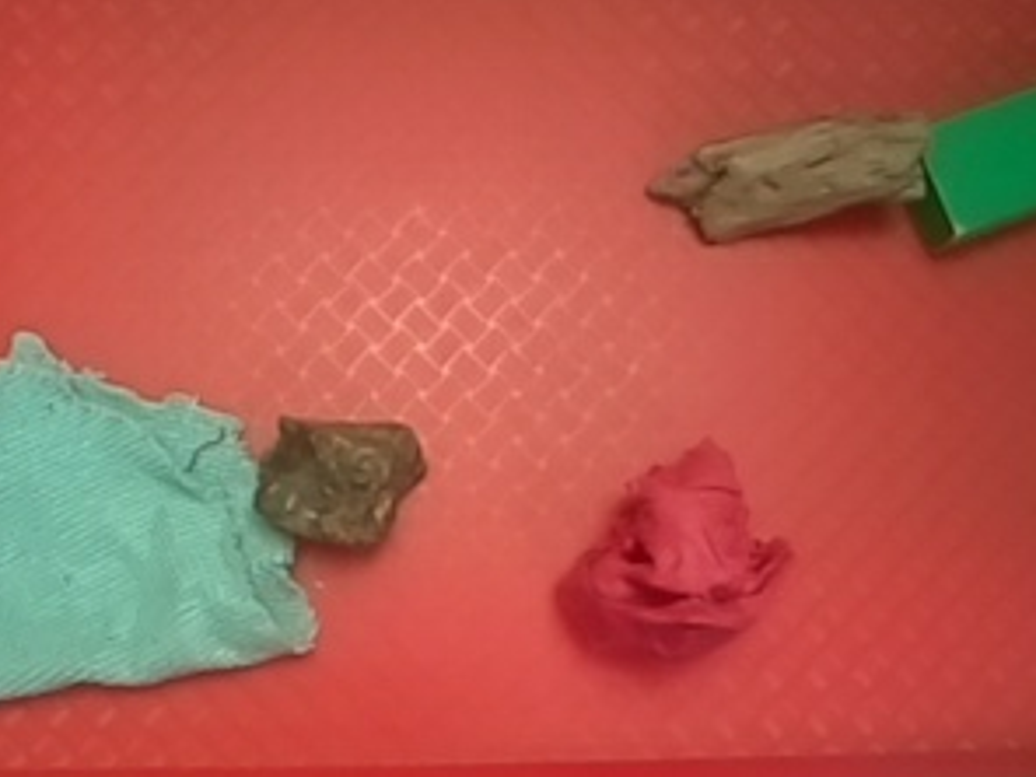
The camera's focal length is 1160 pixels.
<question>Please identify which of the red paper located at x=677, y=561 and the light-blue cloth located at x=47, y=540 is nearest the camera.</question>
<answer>Pretty sure it's the red paper.</answer>
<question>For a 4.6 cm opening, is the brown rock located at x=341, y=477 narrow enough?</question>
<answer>yes</answer>
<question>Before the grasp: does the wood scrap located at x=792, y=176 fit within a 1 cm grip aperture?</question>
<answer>no</answer>
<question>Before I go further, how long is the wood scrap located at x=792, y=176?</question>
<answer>It measures roughly 6 cm.</answer>
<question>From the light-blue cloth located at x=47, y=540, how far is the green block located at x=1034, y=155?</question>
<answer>They're about 26 cm apart.</answer>
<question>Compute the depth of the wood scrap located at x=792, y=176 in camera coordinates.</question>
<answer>Around 28 cm.</answer>
